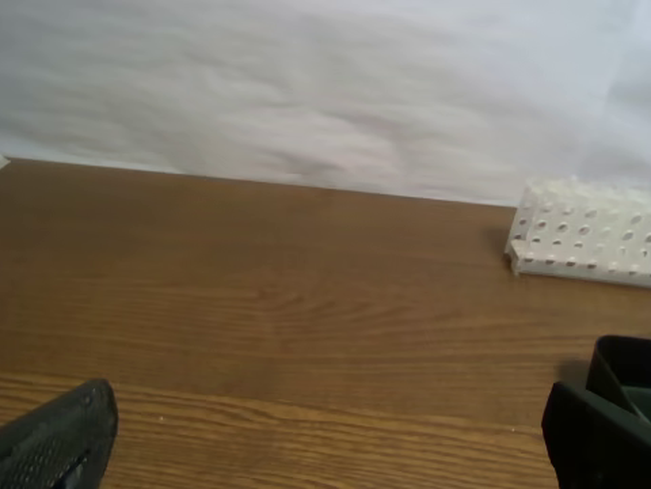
Query: the depth at the point at 421,379 in centimetres? A rough figure will do. Don't use digits.
Result: Thirty-three centimetres.
Query: Which is at a greater distance from the camera, the point at 604,144 or the point at 589,376?
Result: The point at 604,144.
Query: Does the camera see the point at 294,25 at a greater distance than the point at 149,387?
Result: Yes.
Query: Could you estimate how far the point at 339,360 is from the camera in centimetres? A rough figure will do. Don't use digits.
Result: Thirty-five centimetres.
Query: Estimate the camera's range to the point at 488,98. Give it in centimetres. A rough figure will do. Don't use digits.
Result: Fifty-five centimetres.
